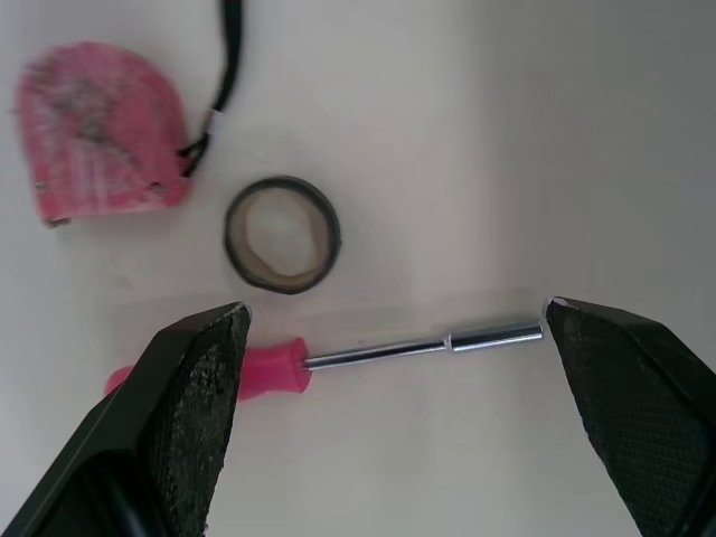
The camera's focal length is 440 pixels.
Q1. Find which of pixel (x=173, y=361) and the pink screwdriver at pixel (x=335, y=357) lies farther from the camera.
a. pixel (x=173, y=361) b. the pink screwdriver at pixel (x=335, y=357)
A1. b

